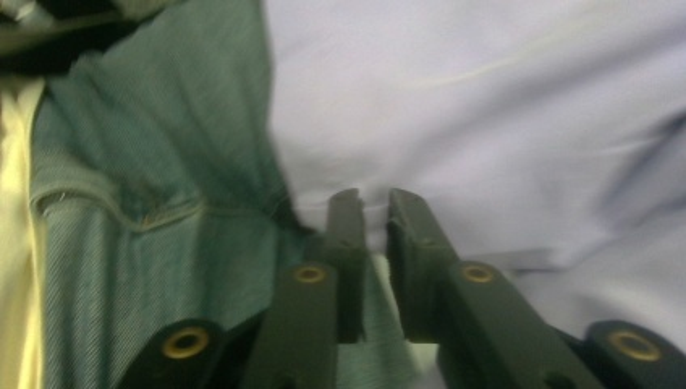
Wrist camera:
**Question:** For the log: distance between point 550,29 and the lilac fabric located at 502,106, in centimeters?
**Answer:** 2.4

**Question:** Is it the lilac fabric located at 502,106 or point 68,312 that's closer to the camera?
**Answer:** lilac fabric located at 502,106

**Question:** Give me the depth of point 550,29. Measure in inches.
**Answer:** 4.0

